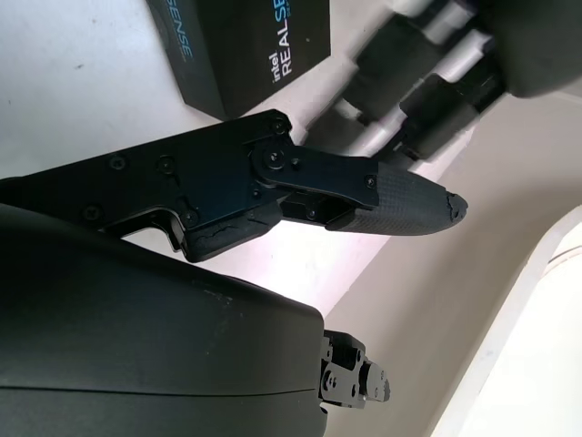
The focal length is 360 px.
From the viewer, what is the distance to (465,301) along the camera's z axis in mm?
831

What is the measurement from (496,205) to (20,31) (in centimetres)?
96.7

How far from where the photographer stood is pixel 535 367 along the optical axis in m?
0.713

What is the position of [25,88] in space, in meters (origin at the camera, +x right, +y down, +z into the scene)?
(-0.121, -0.058, 0.157)

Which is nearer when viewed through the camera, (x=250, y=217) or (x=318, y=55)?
(x=250, y=217)

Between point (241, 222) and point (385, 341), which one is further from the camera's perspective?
point (385, 341)

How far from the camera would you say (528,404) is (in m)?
0.689

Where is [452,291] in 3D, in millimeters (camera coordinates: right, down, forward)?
(362, 170, 839)

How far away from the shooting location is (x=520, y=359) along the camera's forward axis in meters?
0.717

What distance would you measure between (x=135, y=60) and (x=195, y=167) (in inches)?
5.61

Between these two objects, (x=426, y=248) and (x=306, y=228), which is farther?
(x=426, y=248)

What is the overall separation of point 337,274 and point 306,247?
18.4 centimetres

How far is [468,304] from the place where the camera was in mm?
828

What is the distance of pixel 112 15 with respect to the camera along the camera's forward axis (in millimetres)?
169

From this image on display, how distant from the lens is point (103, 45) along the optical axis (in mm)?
172

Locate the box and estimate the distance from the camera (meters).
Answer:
(246,46), 0.191 meters

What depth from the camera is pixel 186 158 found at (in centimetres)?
8.2

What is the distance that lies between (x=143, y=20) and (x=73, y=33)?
1.40 inches
